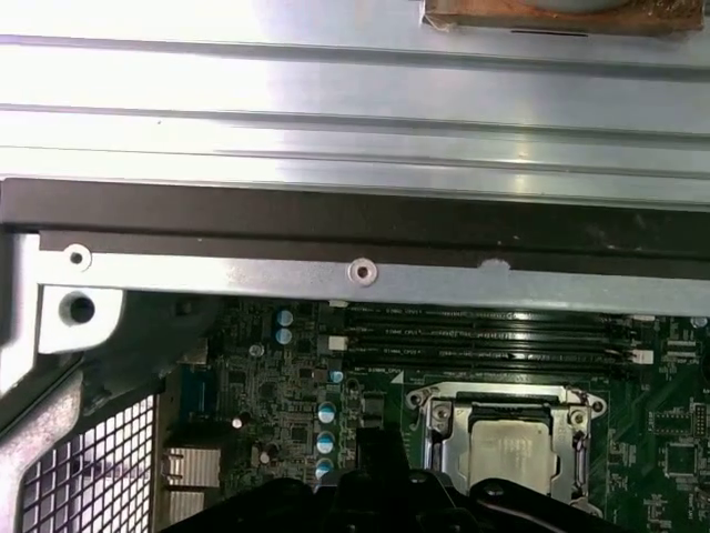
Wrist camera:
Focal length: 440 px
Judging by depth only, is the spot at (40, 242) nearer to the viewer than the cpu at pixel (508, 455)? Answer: yes
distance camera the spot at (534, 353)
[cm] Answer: 22 centimetres
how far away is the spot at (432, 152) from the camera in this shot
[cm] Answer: 26 centimetres
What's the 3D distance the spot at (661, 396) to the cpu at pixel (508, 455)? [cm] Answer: 9 centimetres
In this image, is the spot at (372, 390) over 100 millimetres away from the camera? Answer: yes
